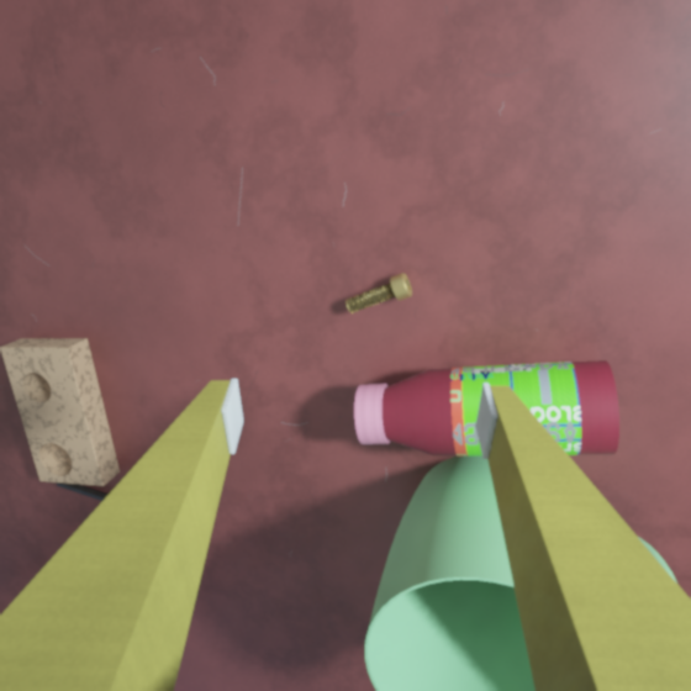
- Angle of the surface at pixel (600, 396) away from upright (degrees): 52
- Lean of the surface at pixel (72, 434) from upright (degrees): 90
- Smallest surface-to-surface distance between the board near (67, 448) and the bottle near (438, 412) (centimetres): 17.1
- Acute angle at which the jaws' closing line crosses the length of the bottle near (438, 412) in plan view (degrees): 9
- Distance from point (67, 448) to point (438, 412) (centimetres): 23.7
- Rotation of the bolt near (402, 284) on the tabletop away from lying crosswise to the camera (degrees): 24
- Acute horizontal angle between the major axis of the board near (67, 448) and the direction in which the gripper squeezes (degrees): 85
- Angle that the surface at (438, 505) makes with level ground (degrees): 86
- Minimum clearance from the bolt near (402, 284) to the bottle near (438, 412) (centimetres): 3.6
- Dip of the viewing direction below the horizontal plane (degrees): 66
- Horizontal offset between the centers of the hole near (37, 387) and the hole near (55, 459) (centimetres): 5.0
